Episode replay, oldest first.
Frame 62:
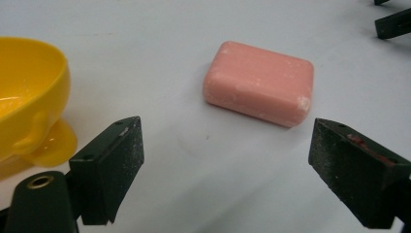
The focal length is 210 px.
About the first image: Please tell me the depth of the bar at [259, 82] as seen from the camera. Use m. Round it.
0.15 metres
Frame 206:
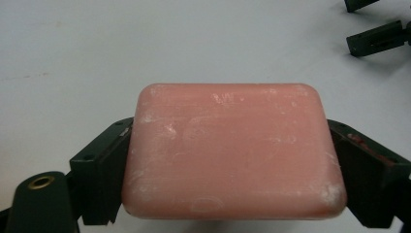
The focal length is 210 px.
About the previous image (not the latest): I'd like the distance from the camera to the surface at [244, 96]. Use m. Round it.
0.15 metres
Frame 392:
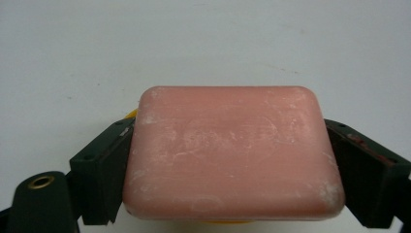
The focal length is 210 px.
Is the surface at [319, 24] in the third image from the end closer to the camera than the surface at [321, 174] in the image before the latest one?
No
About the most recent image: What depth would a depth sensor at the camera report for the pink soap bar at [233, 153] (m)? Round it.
0.07 metres
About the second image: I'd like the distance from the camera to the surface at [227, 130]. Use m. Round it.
0.08 metres
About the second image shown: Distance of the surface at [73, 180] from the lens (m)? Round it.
0.06 metres
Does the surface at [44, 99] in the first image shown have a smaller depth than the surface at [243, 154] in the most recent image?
No
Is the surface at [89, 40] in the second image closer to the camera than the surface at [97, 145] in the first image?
No
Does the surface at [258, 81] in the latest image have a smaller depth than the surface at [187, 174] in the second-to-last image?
No
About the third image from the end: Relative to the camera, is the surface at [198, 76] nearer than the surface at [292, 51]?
Yes
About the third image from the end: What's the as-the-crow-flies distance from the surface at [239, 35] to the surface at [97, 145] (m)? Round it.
0.20 metres
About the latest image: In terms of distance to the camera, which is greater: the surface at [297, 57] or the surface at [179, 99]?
The surface at [297, 57]
